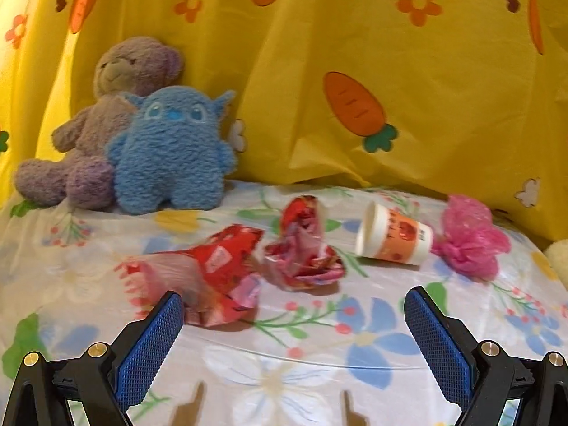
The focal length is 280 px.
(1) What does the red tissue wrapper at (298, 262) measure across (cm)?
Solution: 6.1 cm
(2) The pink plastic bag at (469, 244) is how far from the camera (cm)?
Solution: 30.1 cm
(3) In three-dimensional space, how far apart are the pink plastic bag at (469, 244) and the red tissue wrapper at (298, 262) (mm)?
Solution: 224 mm
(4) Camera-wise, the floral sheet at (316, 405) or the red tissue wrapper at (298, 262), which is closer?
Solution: The floral sheet
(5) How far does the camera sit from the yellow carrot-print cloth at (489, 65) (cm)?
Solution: 28.5 cm
